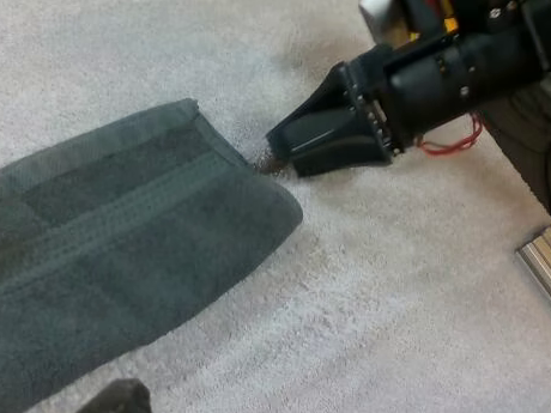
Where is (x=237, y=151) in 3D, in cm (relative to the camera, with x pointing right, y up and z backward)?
(-2.7, 4.0, -53.6)

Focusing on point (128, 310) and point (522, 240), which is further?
point (522, 240)

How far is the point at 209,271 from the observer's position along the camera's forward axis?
469mm

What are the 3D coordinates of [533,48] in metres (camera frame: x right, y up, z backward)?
(0.159, 0.097, -0.446)

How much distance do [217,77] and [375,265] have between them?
187 mm

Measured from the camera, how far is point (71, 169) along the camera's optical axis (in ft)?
1.529

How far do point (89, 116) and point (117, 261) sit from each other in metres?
0.108

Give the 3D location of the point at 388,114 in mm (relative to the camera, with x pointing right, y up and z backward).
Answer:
(72, 59, -466)

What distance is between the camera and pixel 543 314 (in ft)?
1.969

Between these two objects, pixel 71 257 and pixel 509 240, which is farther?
pixel 509 240

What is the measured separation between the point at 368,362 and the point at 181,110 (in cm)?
22.1

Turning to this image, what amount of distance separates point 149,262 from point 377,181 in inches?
8.57

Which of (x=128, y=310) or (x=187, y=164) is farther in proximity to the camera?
(x=187, y=164)

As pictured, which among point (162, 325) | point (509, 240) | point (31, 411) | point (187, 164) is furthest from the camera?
point (509, 240)

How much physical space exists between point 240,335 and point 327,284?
8.3cm

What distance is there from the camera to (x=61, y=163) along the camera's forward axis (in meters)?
0.466

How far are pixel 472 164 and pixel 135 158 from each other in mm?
320

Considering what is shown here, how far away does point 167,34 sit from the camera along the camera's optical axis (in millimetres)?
566

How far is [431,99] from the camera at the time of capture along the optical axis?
46.1cm

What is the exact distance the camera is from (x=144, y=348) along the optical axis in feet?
1.404

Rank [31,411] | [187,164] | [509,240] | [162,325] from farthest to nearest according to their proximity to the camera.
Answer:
[509,240]
[187,164]
[162,325]
[31,411]

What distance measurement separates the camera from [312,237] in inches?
20.81

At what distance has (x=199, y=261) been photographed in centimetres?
46.9
